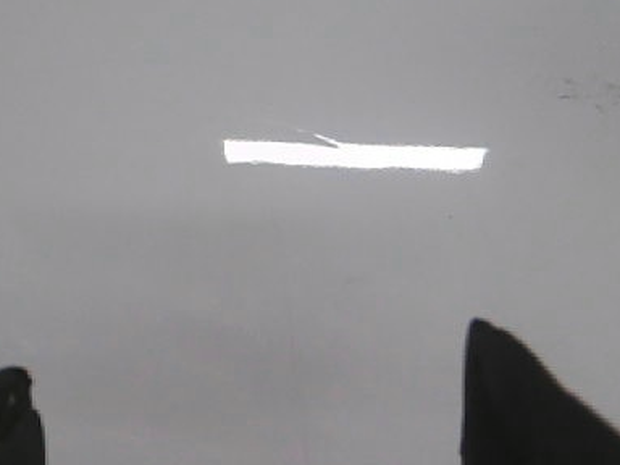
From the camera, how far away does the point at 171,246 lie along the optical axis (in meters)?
0.371

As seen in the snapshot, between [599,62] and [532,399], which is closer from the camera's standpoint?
[532,399]

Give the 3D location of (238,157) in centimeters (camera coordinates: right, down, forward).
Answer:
(-3.4, -3.5, 37.0)

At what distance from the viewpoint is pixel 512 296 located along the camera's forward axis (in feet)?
1.240

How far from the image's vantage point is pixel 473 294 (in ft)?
1.237

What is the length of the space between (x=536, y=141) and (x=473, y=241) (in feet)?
0.177

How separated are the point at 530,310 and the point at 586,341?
0.094 ft

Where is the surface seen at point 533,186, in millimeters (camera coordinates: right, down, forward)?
(102, -21, 376)

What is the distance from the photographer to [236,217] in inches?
14.62

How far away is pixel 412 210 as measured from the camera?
375mm

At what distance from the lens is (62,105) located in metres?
0.365

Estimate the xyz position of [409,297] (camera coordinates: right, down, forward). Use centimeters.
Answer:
(4.6, 3.0, 37.6)

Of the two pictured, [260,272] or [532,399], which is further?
[260,272]

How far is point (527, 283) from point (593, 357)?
0.045 m

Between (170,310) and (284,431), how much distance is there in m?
0.078

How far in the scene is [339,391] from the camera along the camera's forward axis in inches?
14.85

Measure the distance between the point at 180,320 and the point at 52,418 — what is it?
0.253 ft

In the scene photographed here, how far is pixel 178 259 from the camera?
0.371 metres

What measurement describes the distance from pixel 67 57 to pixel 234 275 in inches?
5.11

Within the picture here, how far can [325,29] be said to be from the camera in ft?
1.210
